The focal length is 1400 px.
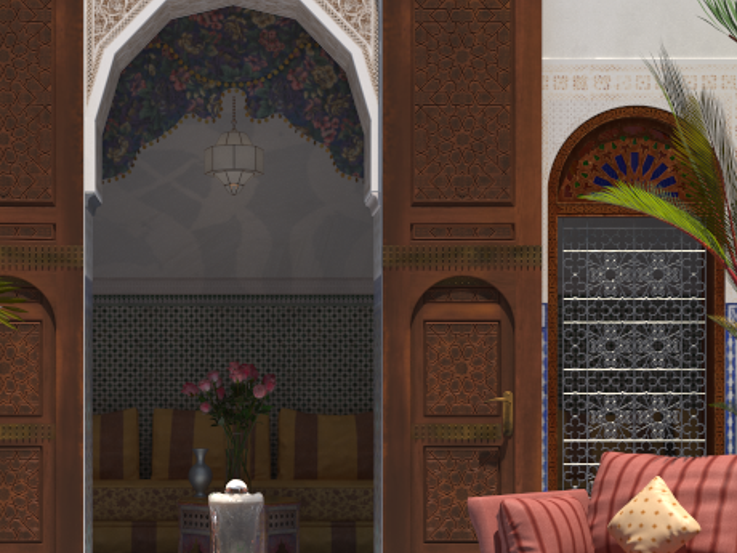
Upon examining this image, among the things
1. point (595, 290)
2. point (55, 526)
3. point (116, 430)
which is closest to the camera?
point (55, 526)

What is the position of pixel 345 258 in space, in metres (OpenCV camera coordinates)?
(-0.13, -0.09, 7.50)

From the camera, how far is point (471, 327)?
5.14 metres

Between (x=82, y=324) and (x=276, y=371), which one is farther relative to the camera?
(x=276, y=371)

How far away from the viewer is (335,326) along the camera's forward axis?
7462mm

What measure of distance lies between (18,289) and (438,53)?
5.69ft

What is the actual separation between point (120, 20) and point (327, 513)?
266cm

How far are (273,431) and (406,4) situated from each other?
9.47ft

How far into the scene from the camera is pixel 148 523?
6.62 meters

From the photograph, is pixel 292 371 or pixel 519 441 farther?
pixel 292 371

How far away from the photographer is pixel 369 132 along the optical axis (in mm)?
5290

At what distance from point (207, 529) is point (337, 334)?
1.88 meters

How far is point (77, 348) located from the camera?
4.98 meters

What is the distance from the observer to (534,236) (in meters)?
5.18

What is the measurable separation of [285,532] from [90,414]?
1.13 metres

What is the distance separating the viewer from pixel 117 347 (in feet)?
24.1

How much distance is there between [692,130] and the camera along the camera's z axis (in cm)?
452

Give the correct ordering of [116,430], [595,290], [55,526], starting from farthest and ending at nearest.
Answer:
1. [595,290]
2. [116,430]
3. [55,526]

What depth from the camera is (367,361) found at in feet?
24.5

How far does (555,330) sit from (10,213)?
2.02 metres

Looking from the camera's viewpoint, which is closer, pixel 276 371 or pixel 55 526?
pixel 55 526

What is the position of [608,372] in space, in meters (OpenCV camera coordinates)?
(1.26, 0.52, 7.57)

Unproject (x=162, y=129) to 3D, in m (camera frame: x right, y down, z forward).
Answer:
(-0.80, -0.57, 5.43)
